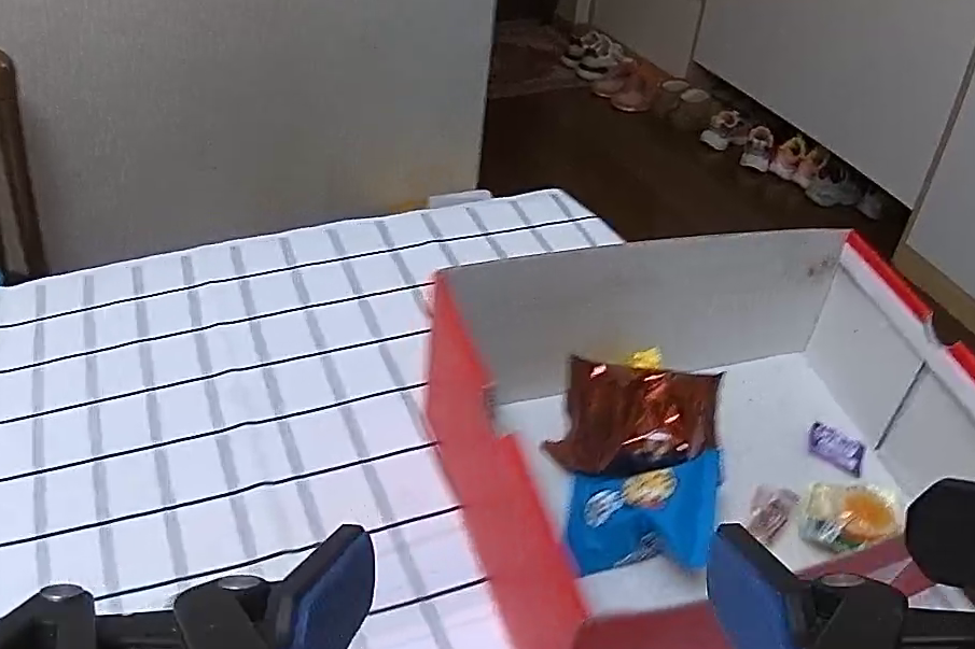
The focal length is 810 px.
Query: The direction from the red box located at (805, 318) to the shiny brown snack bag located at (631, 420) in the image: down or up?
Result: Down
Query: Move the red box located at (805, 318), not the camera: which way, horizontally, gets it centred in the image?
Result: Left
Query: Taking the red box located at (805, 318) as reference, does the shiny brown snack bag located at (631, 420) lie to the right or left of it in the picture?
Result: Left
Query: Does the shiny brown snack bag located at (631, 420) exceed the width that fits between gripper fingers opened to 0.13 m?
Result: Nope
